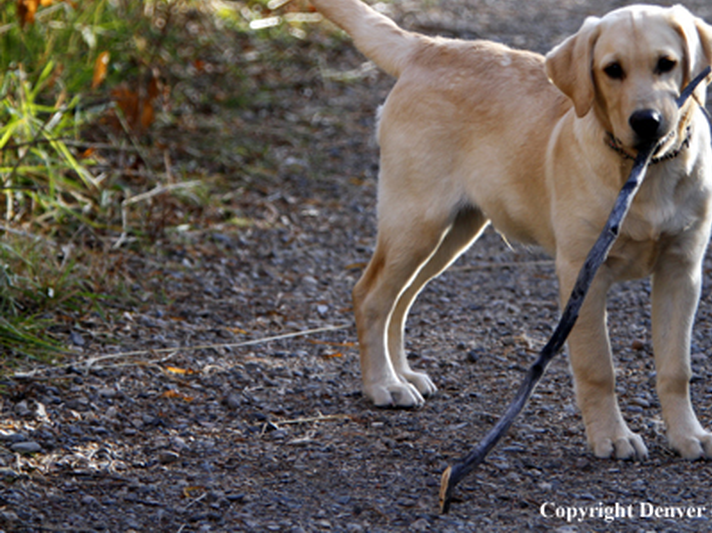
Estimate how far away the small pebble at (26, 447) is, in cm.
623.8
